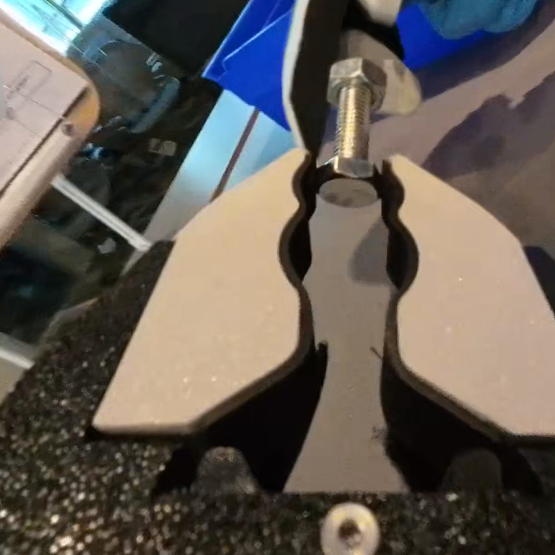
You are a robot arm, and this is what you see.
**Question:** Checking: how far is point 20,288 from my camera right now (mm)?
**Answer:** Approximately 3897 mm.

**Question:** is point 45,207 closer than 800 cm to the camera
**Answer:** Yes.

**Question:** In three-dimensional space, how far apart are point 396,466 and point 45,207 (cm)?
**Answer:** Approximately 343 cm.

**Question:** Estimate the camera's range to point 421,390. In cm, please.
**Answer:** Approximately 7 cm.

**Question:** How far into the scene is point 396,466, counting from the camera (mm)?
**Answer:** Approximately 218 mm.

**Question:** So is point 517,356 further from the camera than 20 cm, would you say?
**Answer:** No.

